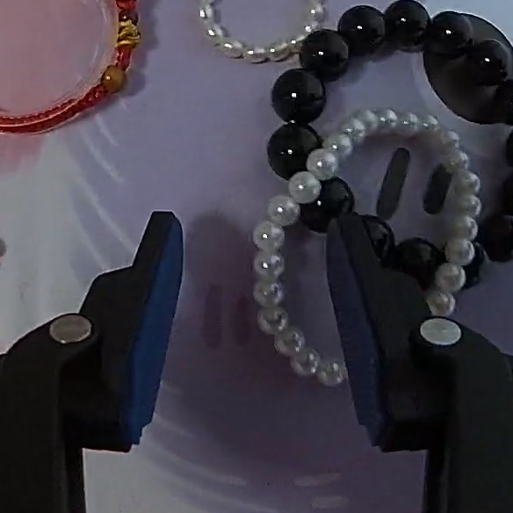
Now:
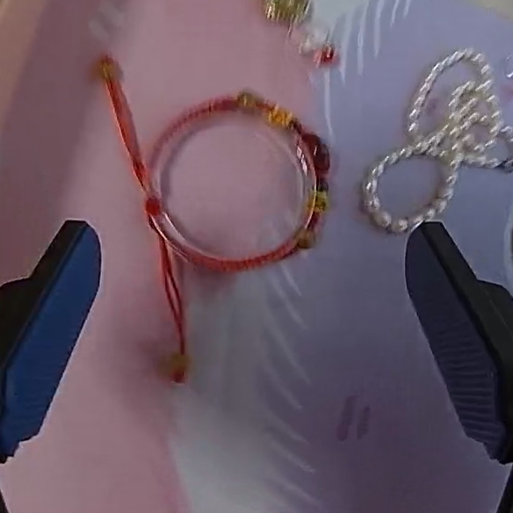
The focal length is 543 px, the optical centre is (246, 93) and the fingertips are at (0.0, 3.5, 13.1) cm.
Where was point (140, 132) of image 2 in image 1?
out of view
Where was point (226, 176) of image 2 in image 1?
[22, 28]
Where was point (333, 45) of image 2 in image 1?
out of view
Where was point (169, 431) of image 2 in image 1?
out of view
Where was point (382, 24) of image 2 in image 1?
out of view
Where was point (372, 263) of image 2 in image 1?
[216, 102]
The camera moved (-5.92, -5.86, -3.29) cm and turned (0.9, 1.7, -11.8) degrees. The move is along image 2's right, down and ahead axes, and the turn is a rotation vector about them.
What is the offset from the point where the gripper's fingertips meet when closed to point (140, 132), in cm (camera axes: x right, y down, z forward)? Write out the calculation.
Same point in image 1: out of view, so can't triangulate
Depth by eye ≈ 18.2 cm
Right of the camera = (x - centre x) × depth / focal length = (140 - 246) × 18.2 / 543 = -3.6 cm
Down from the camera = (y - centre y) × depth / focal length = (132 - 93) × 18.2 / 543 = 1.3 cm
Offset = (right, down, depth) - fingertips = (-3.6, 1.3, 18.2) - (0.0, 3.5, 13.1) = (-3.6, -2.2, 5.1) cm
Between the fingers? no
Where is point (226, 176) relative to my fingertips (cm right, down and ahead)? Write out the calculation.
Same point in image 1: (22, 28)
Lens distortion: large, but it mostly cancels out here
Without the rotation = (22, 28) rotated by (-0.9, -1.7, 11.8) degrees = (21, -11)
Disparity in x = 21 - 226 = -205 px
Pixels from centre = 21 - 246 = -225 px
Depth = (focal length × move right - pixels from centre × move ahead) / disparity = (543 × (-5.92) - (-225) × (-3.29)) / (-205) = (-3214.56 - 740.25) / (-205) = -3954.81 / (-205) = 19.3 cm
Right of the camera = (x - centre x) × depth / focal length = (226 - 246) × 19.3 / 543 = -0.7 cm
Down from the camera = (y - centre y) × depth / focal length = (176 - 93) × 19.3 / 543 = 3.0 cm
Offset = (right, down, depth) - fingertips = (-0.7, 3.0, 19.3) - (0.0, 3.5, 13.1) = (-0.7, -0.5, 6.2) cm
Between the fingers? no
